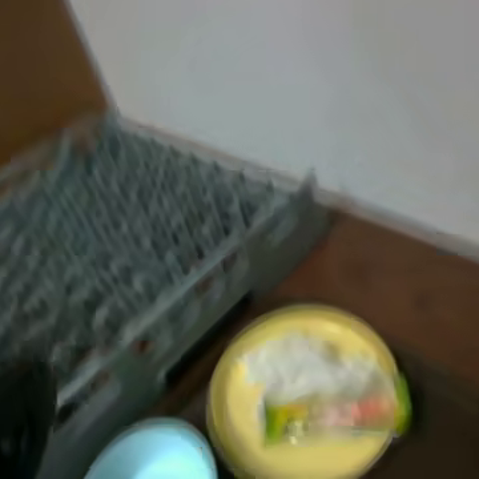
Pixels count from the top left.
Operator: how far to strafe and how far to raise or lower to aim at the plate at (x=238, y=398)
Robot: Translate 27 mm to the left and 269 mm down.
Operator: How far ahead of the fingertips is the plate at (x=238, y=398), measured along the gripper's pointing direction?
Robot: About 268 mm, forward only.
